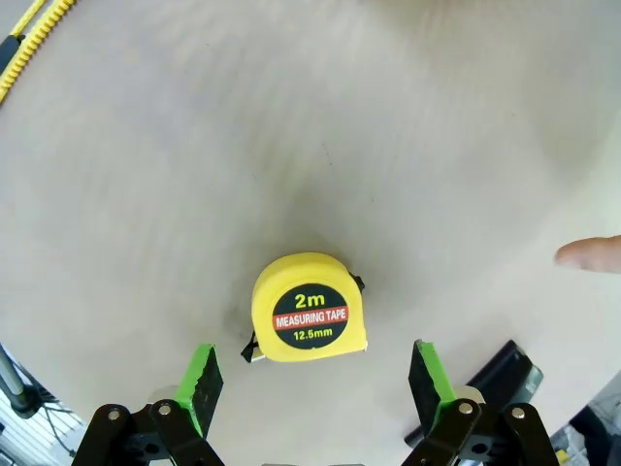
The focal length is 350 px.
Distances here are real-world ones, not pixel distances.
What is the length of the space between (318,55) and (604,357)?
1.342 feet

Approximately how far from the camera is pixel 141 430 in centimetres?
8.3

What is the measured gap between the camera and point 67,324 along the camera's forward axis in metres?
0.187

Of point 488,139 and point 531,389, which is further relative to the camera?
point 531,389

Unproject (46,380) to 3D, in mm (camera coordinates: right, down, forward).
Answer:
(-202, 106, 199)

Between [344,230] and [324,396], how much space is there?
0.390 ft

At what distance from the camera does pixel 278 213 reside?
18.1 centimetres

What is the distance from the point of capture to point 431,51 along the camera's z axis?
161mm

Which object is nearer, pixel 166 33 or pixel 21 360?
pixel 166 33

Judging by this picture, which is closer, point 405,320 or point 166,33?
point 166,33

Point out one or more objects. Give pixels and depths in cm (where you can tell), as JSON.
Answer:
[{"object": "person", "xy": [587, 252]}, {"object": "yellow-black tape measure", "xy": [309, 307], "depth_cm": 17.5}]

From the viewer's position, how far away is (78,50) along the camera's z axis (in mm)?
137

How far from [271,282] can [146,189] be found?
81 millimetres

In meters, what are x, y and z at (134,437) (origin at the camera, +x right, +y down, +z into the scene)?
(-0.050, 0.056, 0.081)

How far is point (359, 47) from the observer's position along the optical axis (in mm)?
157

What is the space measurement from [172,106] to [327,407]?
214 millimetres

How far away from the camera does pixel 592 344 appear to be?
0.853 feet

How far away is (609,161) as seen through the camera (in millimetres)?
196
